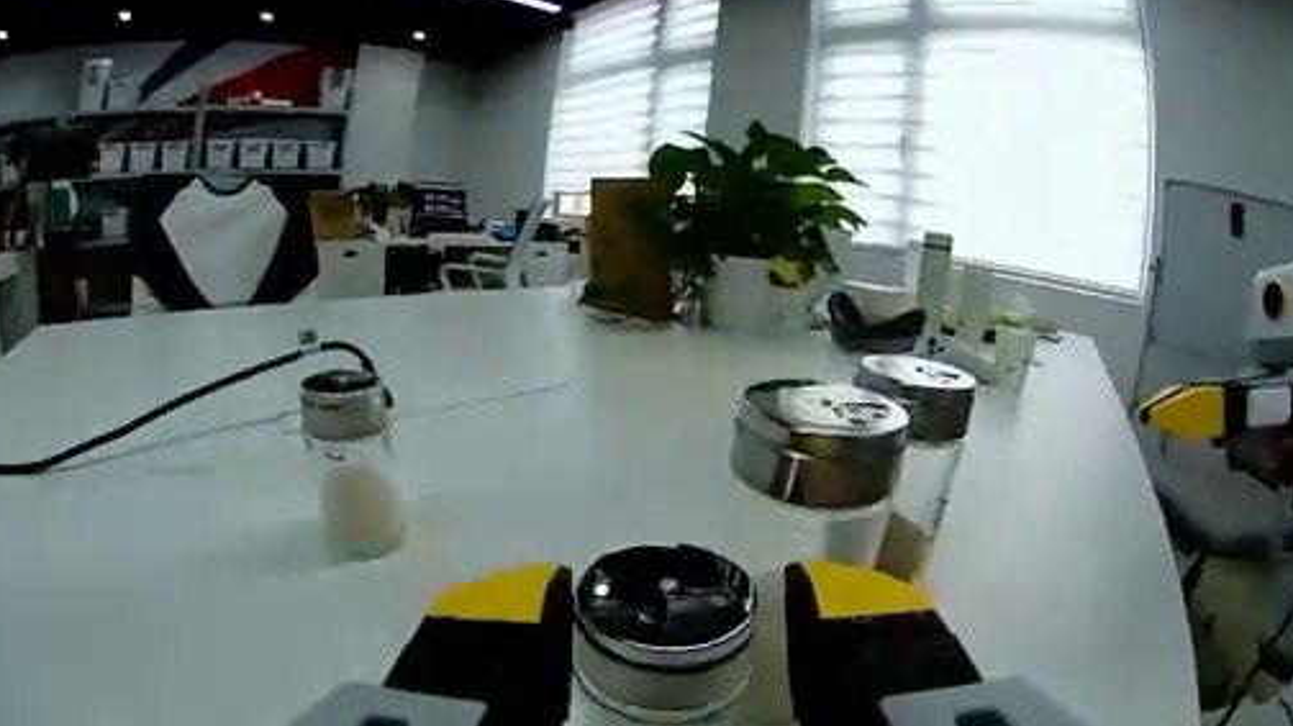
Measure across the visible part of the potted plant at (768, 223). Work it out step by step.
Physical span ≈ 33.8 cm
Opposite edges: (660, 237), (856, 213)
Span in the image = √((856 - 660)² + (237 - 213)²) = 197 px
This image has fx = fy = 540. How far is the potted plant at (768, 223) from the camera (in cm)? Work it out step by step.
Depth = focal length × physical span / span in the image = 540 × 33.8 / 197 = 92.6 cm
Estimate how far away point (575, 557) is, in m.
0.258
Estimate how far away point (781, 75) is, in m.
2.594
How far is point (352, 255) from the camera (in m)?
2.316
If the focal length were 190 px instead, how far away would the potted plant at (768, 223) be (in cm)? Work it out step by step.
Depth = focal length × physical span / span in the image = 190 × 33.8 / 197 = 32.6 cm
